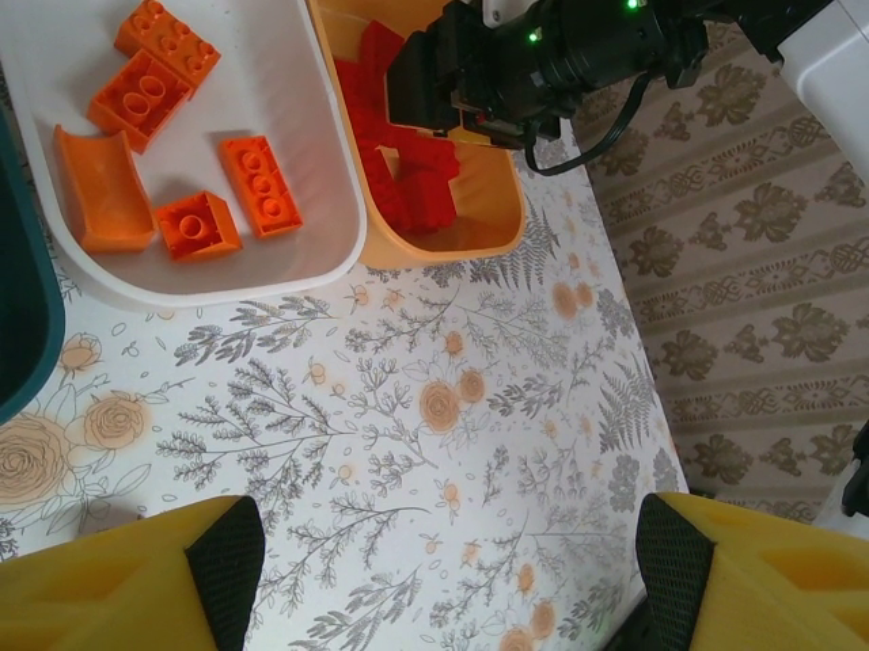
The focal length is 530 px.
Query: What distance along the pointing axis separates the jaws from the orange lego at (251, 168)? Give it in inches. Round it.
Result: Approx. 11 in.
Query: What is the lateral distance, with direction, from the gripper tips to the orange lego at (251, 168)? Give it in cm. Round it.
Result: 12 cm to the left to line up with the orange lego at (251, 168).
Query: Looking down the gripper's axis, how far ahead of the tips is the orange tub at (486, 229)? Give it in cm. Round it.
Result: The orange tub at (486, 229) is 36 cm ahead.
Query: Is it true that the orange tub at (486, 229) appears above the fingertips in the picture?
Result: Yes.
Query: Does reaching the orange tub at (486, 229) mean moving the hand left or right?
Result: Right, as far as I can tell.
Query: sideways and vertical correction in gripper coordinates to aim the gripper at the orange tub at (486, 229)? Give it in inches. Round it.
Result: In the gripper frame, pointing the fingers straight at the orange tub at (486, 229) calls for a shift of 1 in to the right and 2 in down.
